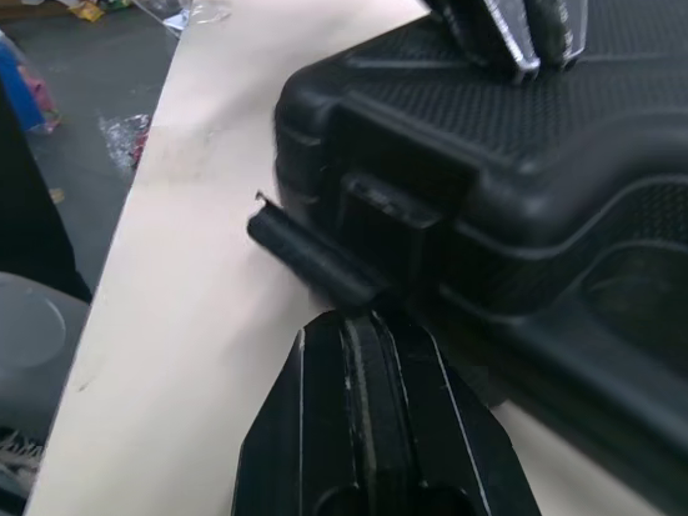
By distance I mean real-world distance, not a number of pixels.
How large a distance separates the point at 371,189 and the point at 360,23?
22.7 centimetres

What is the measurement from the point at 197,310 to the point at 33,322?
0.20 metres

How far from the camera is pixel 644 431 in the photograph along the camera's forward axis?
0.212 ft

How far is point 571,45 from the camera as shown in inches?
3.10

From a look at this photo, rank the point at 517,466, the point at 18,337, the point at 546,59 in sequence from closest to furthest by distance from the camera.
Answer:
the point at 517,466 → the point at 546,59 → the point at 18,337

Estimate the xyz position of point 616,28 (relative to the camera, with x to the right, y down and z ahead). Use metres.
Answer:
(0.053, -0.045, 0.097)

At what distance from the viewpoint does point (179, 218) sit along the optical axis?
15.8cm

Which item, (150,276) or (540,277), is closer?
(540,277)

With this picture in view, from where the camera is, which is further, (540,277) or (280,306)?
(280,306)

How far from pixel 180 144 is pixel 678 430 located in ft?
0.59

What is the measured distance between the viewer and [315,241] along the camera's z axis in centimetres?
8.4

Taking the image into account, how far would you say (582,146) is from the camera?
69mm

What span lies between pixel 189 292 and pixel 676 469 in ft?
0.37

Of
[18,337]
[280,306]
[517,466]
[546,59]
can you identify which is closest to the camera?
[517,466]

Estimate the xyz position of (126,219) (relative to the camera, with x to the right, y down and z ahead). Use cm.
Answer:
(-7.2, -1.3, 16.0)

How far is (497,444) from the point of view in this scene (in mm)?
61

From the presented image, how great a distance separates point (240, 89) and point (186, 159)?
0.06m

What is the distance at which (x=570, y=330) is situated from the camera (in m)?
0.07

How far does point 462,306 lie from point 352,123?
0.04 metres

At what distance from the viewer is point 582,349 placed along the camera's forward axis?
7.0cm

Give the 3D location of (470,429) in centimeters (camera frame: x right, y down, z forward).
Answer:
(1.6, 2.2, 6.2)

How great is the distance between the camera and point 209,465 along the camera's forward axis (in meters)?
0.10

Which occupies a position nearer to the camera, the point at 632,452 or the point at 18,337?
the point at 632,452
